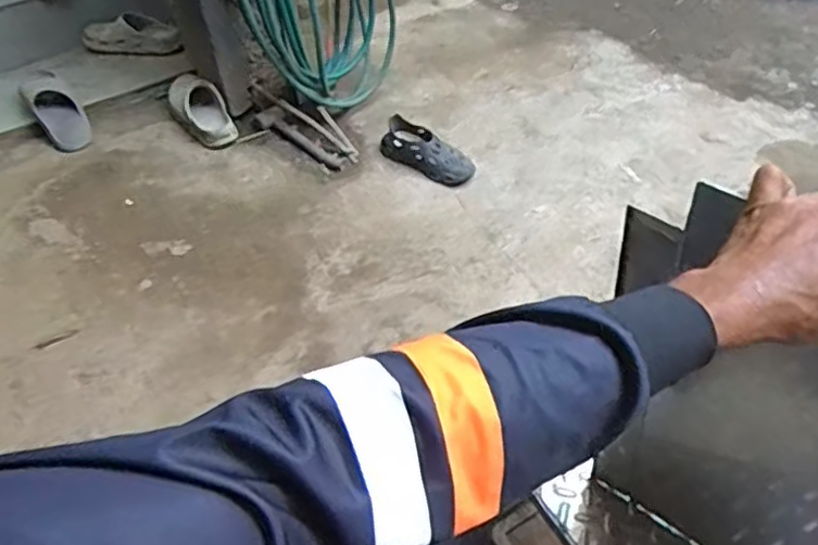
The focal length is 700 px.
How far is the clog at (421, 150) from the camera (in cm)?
182.8
